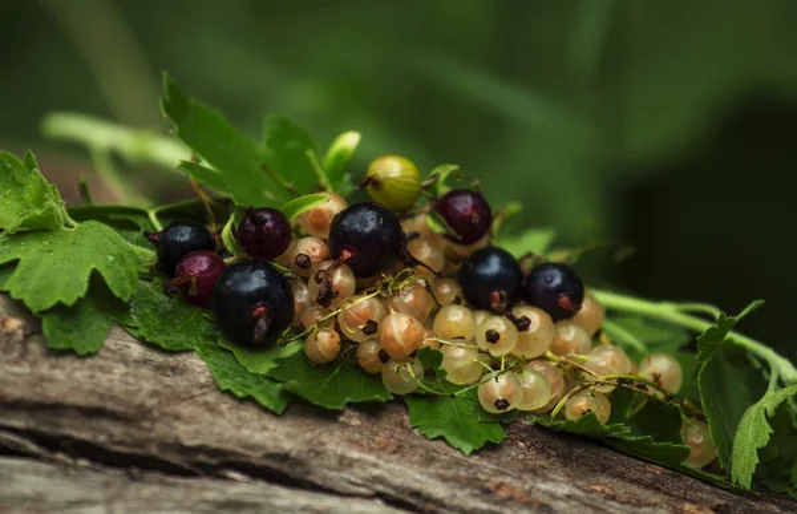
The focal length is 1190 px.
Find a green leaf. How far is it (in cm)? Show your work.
Pixel: (222, 152)
Opposite edges: (164, 75), (276, 206)
Span in the image = sqrt((276 - 164)^2 + (206 - 75)^2) = 172 px
Actual span ≈ 3.4 cm
Depth = focal length * actual span / span in the image = 1190 * 3.4 / 172 = 23.5 cm
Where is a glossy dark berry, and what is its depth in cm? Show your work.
Pixel: (253, 302)
Opposite edges: (237, 263), (268, 342)
Span in the image = sqrt((268 - 237)^2 + (342 - 263)^2) = 85 px
Actual span ≈ 1.4 cm
Depth = focal length * actual span / span in the image = 1190 * 1.4 / 85 = 19.6 cm
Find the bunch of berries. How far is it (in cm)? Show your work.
Pixel: (417, 299)
Opposite edges: (150, 235), (680, 379)
Span in the image = sqrt((680 - 150)^2 + (379 - 235)^2) = 549 px
Actual span ≈ 9.8 cm
Depth = focal length * actual span / span in the image = 1190 * 9.8 / 549 = 21.2 cm
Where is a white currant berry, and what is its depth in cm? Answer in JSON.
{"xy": [551, 380], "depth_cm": 21.3}
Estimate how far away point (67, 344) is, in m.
0.192
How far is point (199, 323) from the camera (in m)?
0.208
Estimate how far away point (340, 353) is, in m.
0.209
